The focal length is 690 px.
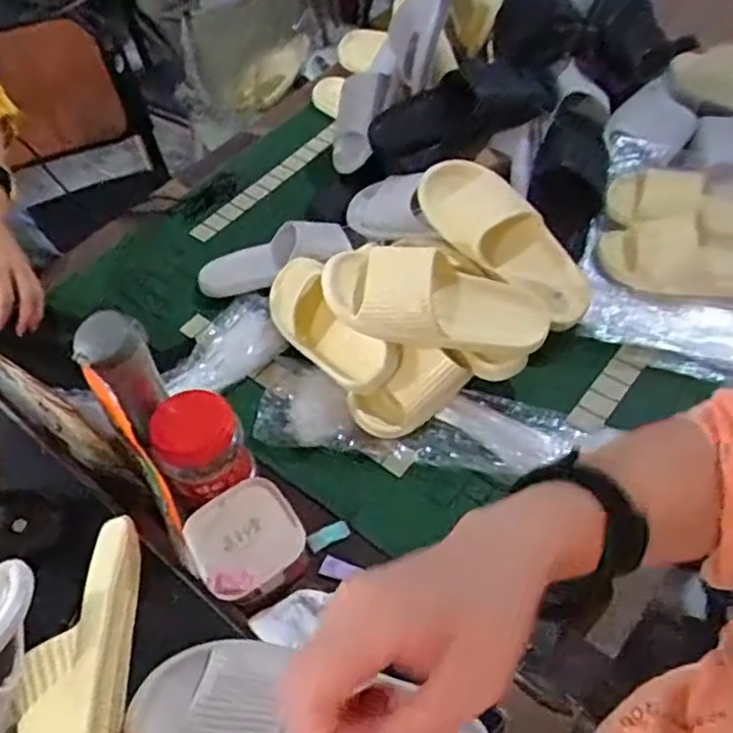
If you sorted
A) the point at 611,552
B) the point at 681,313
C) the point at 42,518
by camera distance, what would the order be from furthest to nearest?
the point at 681,313
the point at 42,518
the point at 611,552

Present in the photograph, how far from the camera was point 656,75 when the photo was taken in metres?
1.103

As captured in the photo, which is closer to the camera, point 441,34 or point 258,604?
point 258,604

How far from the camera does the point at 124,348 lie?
70.3 cm

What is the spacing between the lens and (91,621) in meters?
0.533

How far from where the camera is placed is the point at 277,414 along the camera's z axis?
86.1 cm

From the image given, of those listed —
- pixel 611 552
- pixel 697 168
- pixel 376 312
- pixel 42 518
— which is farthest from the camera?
pixel 697 168

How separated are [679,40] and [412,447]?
2.711 ft

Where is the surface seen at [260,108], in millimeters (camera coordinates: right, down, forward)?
(-247, -602, 1621)

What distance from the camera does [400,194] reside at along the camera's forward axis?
954 mm

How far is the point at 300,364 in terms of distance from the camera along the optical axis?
0.907 m

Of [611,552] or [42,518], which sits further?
[42,518]

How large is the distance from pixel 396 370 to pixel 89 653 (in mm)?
447

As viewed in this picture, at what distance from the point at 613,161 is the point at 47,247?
0.881m

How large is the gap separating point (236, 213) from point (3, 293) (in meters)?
0.396

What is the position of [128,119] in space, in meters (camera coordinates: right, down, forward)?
(-0.545, -0.564, 1.588)

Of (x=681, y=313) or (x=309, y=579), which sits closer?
(x=309, y=579)

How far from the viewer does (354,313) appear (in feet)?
2.647

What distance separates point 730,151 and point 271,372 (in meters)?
0.736

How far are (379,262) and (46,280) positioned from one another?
0.599 meters

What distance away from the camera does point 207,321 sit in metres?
0.990

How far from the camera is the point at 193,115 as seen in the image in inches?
63.74

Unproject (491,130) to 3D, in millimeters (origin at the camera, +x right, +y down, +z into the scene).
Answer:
(180, -341, 1002)
